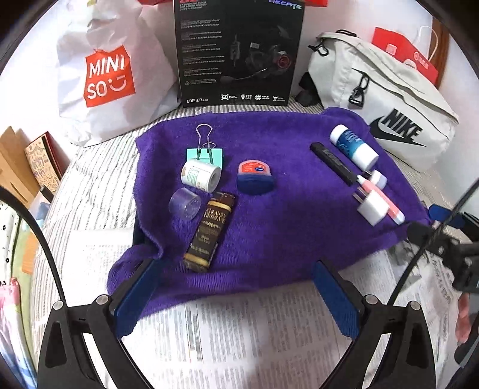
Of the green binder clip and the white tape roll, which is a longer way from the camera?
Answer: the green binder clip
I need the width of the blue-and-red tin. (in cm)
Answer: 3.7 cm
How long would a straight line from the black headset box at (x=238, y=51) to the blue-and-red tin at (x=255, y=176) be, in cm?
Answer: 23.4 cm
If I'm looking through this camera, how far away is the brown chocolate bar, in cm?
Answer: 15.5 cm
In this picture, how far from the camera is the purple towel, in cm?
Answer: 17.1 cm
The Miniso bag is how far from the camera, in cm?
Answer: 15.3 cm
